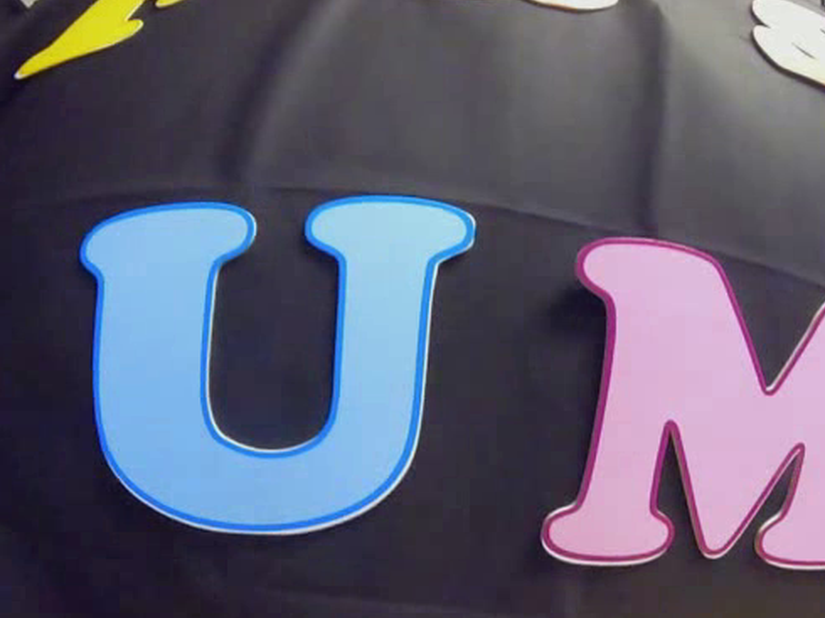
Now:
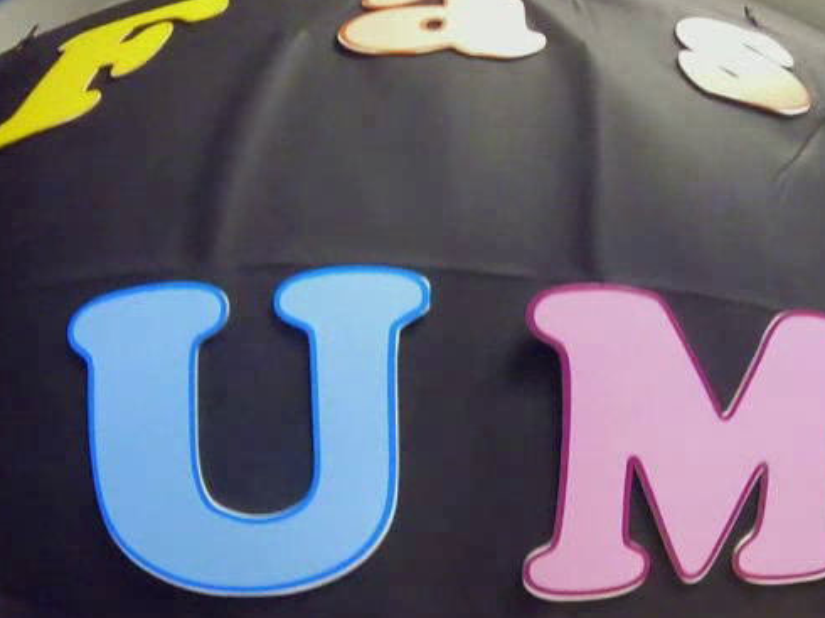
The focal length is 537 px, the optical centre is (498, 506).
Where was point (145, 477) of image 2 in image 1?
[150, 402]
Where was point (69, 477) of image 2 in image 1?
[71, 403]
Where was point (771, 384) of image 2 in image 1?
[818, 364]
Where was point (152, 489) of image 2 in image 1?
[156, 415]
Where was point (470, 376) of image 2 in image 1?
[508, 324]
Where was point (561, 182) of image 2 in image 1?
[625, 133]
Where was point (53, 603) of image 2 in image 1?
[44, 535]
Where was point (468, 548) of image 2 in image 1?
[487, 501]
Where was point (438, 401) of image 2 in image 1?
[472, 345]
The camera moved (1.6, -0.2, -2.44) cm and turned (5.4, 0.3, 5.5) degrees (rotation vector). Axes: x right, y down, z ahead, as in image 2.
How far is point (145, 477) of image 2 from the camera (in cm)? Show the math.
In image 1: (150, 402)
Lens distortion: too large to triangulate
Depth: about 40.2 cm
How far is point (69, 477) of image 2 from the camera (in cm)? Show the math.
In image 1: (71, 403)
Lens distortion: too large to triangulate
Depth: about 39.7 cm
